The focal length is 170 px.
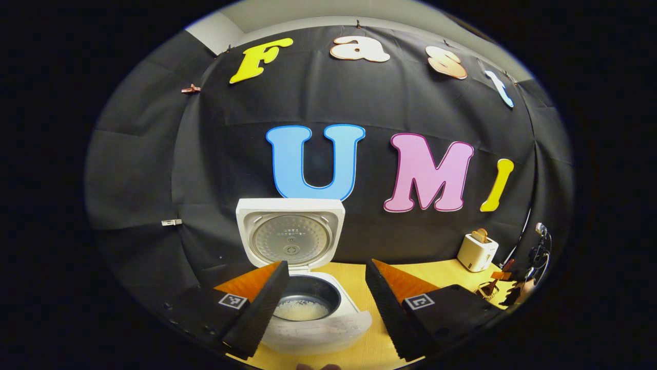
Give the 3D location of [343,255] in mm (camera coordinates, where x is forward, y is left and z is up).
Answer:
(672, -67, -333)

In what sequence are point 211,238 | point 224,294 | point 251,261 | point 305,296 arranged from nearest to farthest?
point 224,294 < point 251,261 < point 305,296 < point 211,238

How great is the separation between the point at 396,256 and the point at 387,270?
2.141 ft

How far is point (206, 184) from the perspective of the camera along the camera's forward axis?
0.60 meters

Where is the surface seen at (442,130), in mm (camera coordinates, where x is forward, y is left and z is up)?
(445, -407, 233)

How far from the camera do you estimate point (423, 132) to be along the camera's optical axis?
461 millimetres

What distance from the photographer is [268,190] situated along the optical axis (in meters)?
0.59

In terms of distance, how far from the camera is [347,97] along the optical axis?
0.48 m

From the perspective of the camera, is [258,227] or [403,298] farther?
[258,227]

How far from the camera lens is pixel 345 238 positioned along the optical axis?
63.3cm

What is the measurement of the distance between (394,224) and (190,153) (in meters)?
0.94

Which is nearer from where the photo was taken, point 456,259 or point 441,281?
point 441,281

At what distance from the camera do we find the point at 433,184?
499 mm

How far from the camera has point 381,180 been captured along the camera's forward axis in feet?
1.75

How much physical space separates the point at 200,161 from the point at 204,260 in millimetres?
536

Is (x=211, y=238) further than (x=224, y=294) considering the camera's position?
Yes

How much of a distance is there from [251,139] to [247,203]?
371mm

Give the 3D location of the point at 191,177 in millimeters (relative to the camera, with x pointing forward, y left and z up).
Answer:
(545, 608, 59)

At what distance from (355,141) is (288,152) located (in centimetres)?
23.2

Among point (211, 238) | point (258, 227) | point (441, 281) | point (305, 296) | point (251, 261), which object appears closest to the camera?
point (258, 227)

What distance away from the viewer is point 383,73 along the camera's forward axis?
17.35 inches

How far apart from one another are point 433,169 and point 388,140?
0.20 meters

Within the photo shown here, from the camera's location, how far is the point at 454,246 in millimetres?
589
